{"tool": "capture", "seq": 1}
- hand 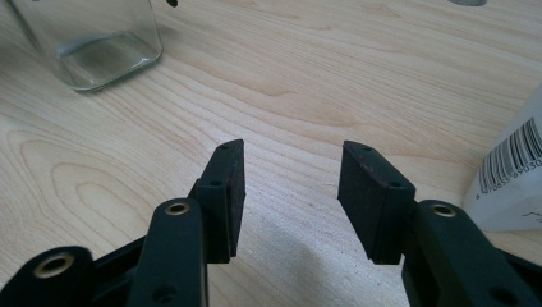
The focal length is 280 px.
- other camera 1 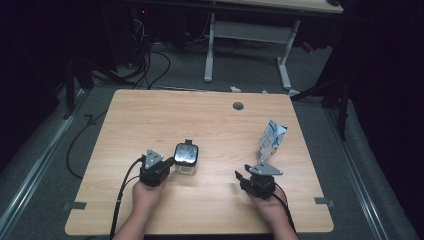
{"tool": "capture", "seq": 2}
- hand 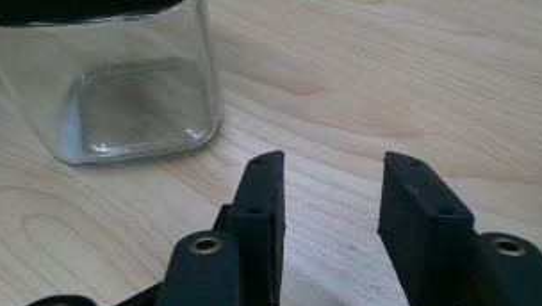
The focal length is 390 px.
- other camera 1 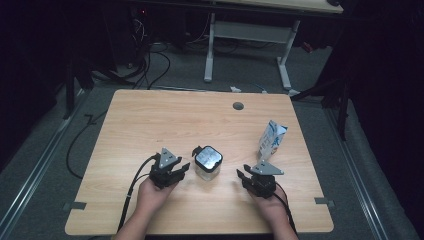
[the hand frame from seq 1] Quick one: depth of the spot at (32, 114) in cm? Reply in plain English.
The spot at (32, 114) has a depth from the camera of 17.5 cm.
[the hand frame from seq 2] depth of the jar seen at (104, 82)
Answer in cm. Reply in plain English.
The z-distance from the camera to the jar seen at (104, 82) is 13.3 cm.
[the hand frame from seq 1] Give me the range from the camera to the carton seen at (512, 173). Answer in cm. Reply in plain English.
The carton seen at (512, 173) lies at roughly 11.7 cm from the camera.
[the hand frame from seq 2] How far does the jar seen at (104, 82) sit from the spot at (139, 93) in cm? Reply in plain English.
The spot at (139, 93) and the jar seen at (104, 82) are 1.2 cm apart.
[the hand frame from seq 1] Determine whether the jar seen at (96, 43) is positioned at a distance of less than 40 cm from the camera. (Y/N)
Y.
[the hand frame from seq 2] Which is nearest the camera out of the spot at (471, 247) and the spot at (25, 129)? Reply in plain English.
Of the spot at (25, 129) and the spot at (471, 247), the one nearer the lens is the spot at (471, 247).
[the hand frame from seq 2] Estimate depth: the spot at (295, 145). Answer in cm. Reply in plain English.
From the look of it, the spot at (295, 145) is 17.0 cm from the camera.
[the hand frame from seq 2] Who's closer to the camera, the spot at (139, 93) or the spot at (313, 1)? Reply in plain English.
Of the spot at (139, 93) and the spot at (313, 1), the one in front from the camera's view is the spot at (139, 93).
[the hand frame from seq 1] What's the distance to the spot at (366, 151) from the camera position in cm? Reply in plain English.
The estimated depth of the spot at (366, 151) from the camera is 9.5 cm.
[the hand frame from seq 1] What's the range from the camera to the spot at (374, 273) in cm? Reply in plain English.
Seen from the camera, the spot at (374, 273) lies at a depth of 12.2 cm.
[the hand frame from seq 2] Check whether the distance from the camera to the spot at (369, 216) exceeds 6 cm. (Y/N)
Y.
